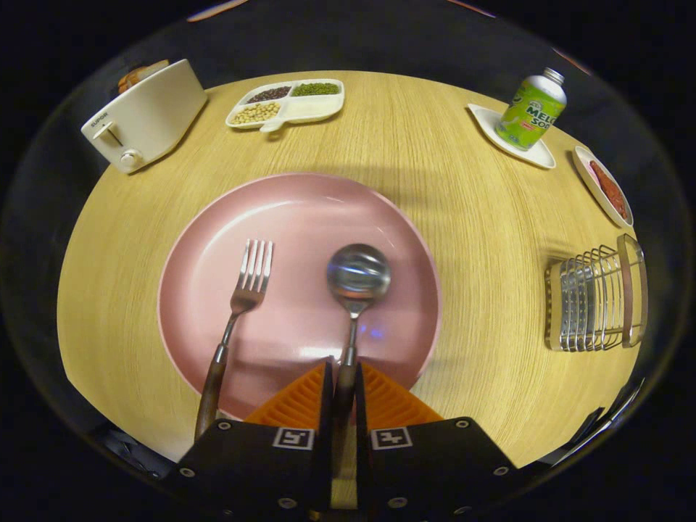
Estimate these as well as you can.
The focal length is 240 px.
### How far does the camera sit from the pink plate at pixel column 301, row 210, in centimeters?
about 18.9 cm

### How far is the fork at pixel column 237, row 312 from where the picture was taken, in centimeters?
about 16.2 cm

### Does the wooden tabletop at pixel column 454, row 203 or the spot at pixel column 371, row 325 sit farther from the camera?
the wooden tabletop at pixel column 454, row 203

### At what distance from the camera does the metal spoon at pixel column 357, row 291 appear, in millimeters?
about 153 mm

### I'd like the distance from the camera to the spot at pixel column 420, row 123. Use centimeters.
about 25.3 cm

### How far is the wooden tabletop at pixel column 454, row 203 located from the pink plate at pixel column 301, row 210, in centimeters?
about 14.3 cm

